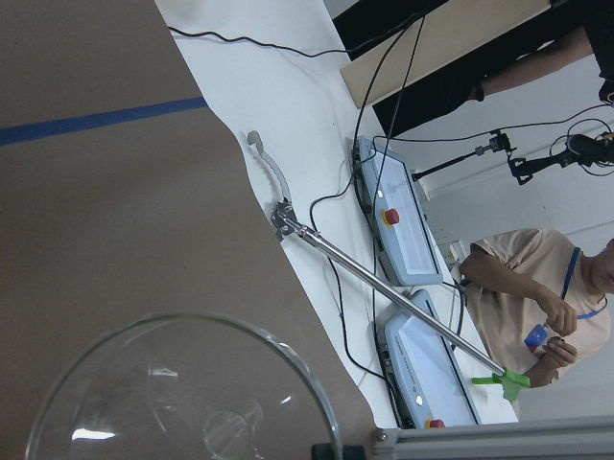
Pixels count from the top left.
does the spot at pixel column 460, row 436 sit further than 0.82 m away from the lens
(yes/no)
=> no
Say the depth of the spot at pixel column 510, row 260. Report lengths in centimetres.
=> 154.6 cm
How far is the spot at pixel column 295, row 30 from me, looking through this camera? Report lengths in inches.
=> 34.1 in
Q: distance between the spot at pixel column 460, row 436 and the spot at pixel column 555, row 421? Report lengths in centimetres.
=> 8.2 cm
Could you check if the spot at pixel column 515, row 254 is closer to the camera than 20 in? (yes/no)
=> no
